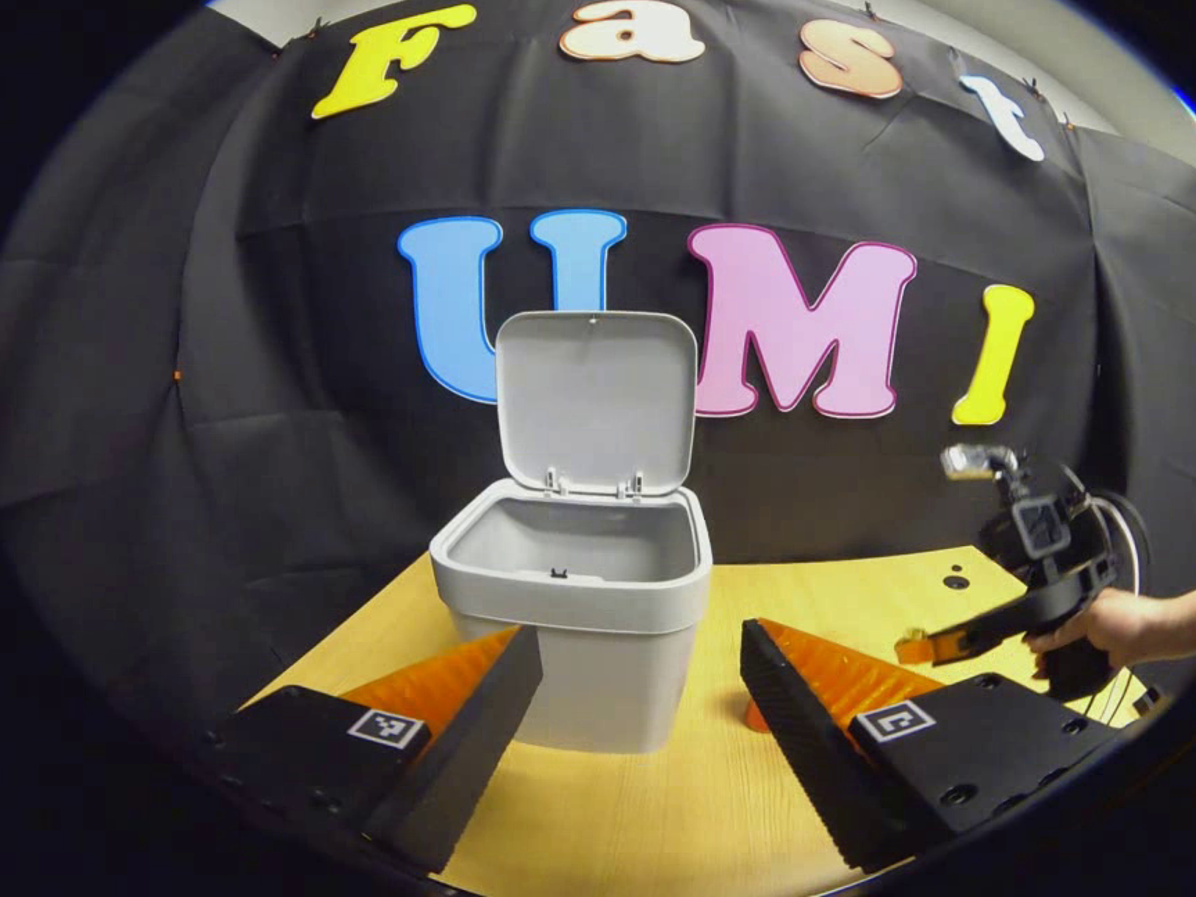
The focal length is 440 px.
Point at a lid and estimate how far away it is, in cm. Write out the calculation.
Location: (598, 368)
Edges: (498, 403), (693, 403)
Apparent span = 693 − 498 = 195 px
Actual span ≈ 20.0 cm
Depth = focal length × actual span ÷ apparent span = 440 × 20.0 ÷ 195 = 45.1 cm
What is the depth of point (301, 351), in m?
0.603
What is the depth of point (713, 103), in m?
0.501
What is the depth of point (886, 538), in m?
0.760
